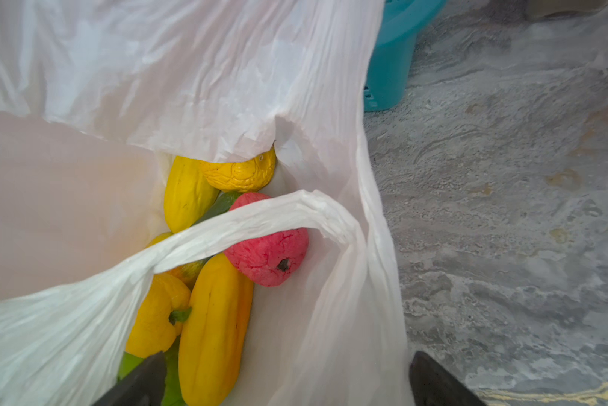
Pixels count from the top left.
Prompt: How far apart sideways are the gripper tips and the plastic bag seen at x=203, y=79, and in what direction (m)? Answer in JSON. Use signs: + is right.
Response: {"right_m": -0.032}

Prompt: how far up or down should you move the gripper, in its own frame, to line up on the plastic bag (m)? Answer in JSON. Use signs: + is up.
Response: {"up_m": 0.090}

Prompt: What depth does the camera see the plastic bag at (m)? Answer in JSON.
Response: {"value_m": 0.101}

